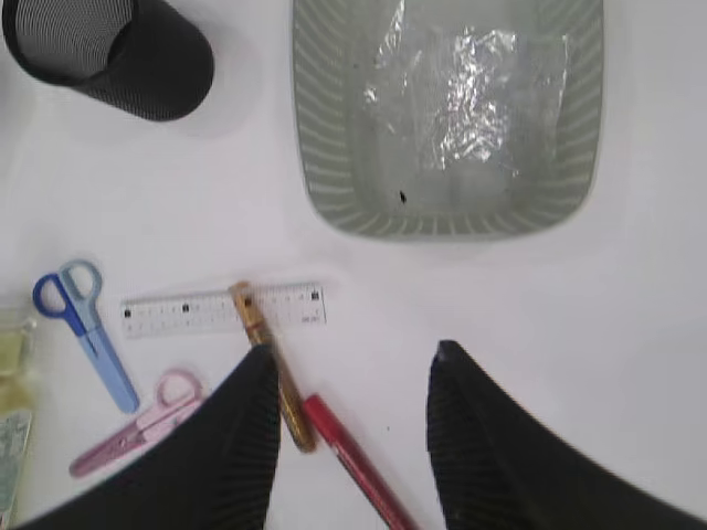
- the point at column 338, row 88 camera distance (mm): 361
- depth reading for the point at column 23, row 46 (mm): 316
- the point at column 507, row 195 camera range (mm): 353
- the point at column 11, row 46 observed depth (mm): 308
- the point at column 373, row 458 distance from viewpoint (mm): 376
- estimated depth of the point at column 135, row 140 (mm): 404
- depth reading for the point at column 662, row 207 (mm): 340
